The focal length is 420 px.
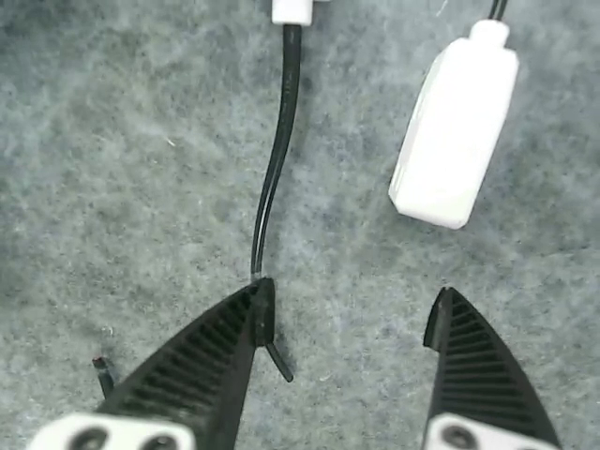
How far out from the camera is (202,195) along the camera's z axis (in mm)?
151

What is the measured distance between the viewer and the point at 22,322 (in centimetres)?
16.2

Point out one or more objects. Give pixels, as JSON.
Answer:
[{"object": "thin black cable", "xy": [274, 170]}]

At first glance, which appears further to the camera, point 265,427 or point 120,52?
point 265,427

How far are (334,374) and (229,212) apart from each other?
0.253ft

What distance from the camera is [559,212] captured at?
0.154m

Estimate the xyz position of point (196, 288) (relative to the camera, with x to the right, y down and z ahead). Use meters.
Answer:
(-0.042, 0.024, 0.160)

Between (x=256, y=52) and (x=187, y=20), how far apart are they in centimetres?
2.4

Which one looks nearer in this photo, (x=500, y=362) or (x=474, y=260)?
(x=500, y=362)

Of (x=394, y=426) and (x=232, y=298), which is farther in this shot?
(x=394, y=426)

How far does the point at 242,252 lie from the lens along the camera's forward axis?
0.514 feet

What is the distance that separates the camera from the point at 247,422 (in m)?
0.174

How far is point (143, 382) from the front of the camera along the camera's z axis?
0.087 m

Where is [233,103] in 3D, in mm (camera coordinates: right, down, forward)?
(-25, -42, 144)

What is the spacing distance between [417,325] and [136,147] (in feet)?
0.403

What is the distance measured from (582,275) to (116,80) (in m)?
0.181

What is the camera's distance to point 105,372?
16.5cm

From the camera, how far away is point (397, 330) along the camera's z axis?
0.542 feet
